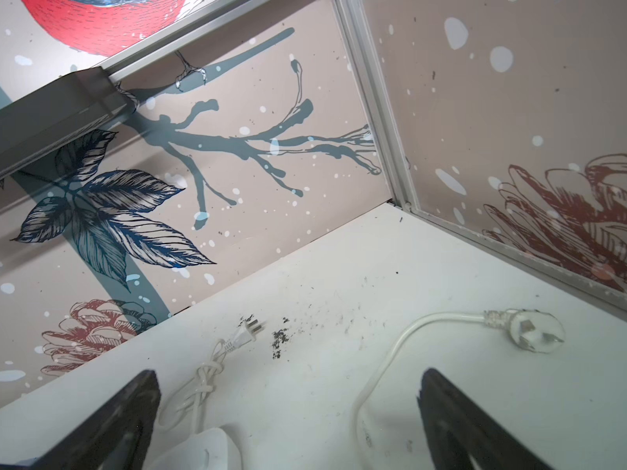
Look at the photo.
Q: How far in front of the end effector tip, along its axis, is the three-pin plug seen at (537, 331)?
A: 3.5 in.
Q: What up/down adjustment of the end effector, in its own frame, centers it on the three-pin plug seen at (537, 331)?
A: 2.9 in down.
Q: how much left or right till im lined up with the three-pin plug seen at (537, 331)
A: 7.9 in to the right.
